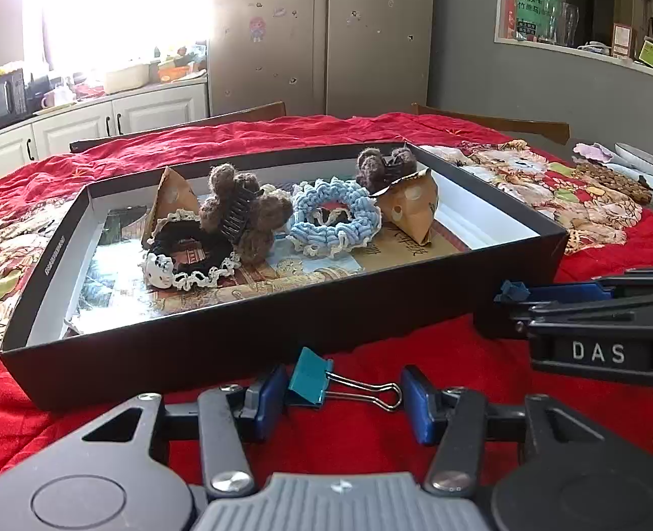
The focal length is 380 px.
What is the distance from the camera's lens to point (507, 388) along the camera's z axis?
0.154 meters

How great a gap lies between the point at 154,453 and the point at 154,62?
1997 millimetres

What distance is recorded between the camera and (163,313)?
7.48 inches

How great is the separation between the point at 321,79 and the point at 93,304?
4.470 ft

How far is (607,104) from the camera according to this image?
75.3cm

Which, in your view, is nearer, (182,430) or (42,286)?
(182,430)

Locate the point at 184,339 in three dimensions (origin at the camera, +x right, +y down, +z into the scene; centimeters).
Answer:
(-5.7, 2.9, 14.0)

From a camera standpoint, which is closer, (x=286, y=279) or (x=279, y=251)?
(x=286, y=279)

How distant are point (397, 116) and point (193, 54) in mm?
1409

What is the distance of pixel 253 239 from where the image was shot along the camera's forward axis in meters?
0.222

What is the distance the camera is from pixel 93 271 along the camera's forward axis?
223 millimetres

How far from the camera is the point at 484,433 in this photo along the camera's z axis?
7.5 cm

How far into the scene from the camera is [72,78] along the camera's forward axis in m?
1.442

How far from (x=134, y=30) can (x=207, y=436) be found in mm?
2275

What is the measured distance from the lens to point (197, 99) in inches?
60.34

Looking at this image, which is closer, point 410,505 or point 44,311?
point 410,505

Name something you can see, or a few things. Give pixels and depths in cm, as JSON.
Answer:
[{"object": "red quilt", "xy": [94, 173], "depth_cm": 42.2}]

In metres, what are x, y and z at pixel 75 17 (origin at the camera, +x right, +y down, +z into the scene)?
(-1.432, -1.412, 1.418)
